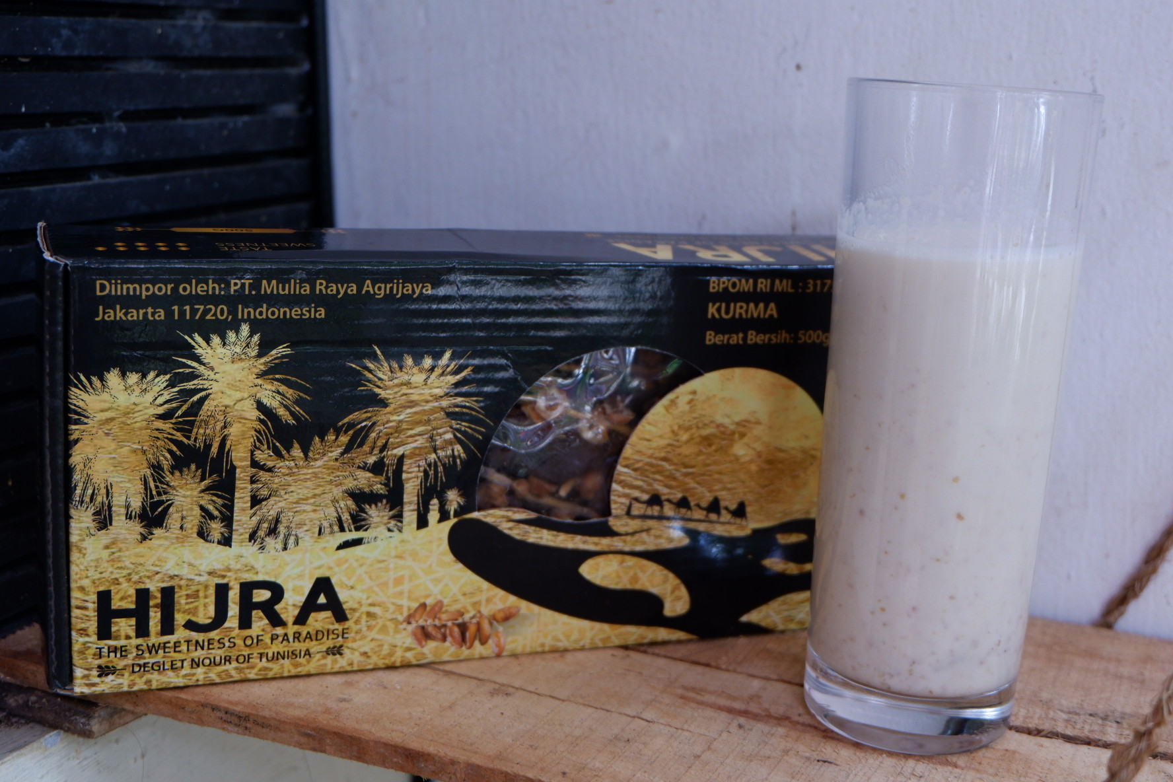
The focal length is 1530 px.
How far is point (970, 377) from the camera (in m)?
0.339
